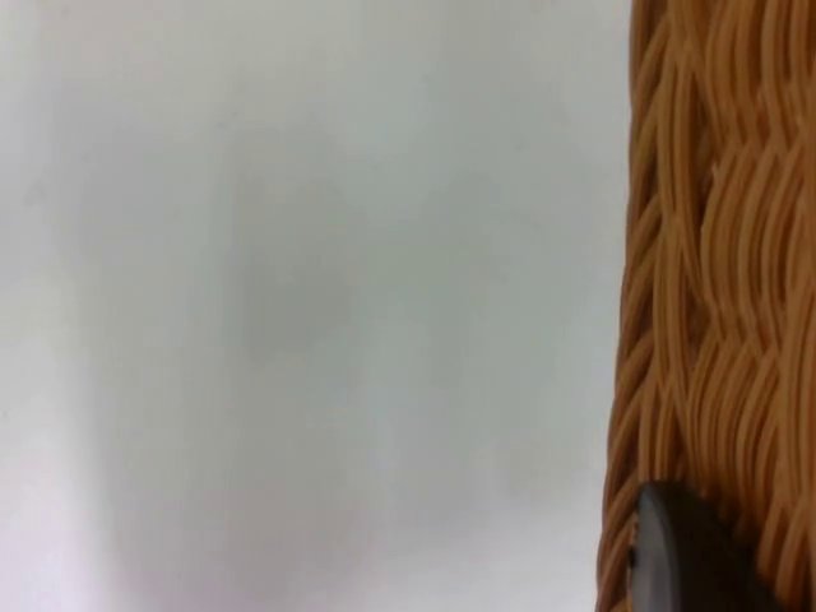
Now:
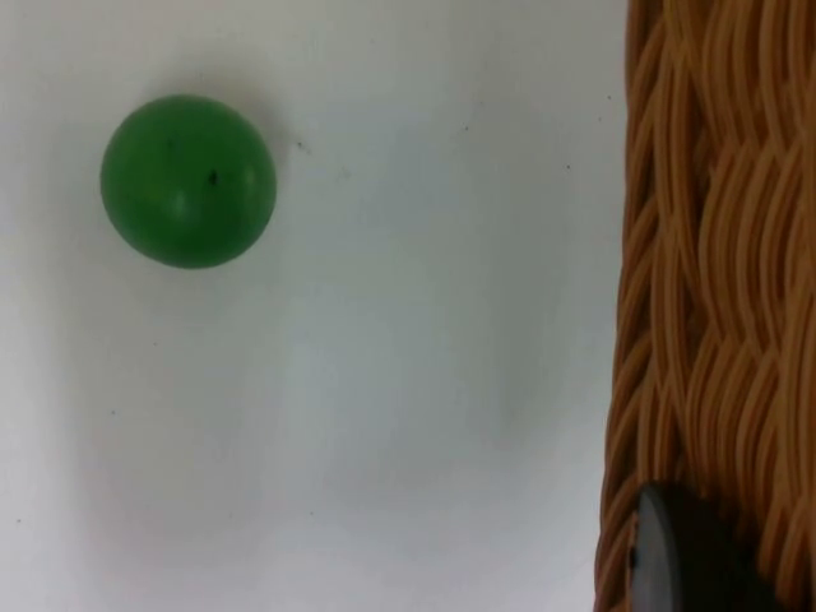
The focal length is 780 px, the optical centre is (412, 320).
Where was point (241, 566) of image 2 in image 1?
out of view
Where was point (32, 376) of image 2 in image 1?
out of view
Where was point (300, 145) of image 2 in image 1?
out of view
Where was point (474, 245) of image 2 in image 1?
[251, 266]
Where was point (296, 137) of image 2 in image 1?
out of view
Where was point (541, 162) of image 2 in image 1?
[334, 156]
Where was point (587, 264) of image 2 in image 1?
[414, 280]
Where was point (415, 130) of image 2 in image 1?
[139, 122]
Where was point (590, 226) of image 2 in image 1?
[413, 232]
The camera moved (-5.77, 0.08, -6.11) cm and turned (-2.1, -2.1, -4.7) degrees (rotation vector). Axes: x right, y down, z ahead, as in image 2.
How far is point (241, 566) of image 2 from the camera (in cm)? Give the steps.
Same point in image 1: out of view, so can't triangulate
Depth ≈ 25.3 cm
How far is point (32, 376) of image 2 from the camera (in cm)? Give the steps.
Same point in image 1: out of view, so can't triangulate
Depth ≈ 21.3 cm
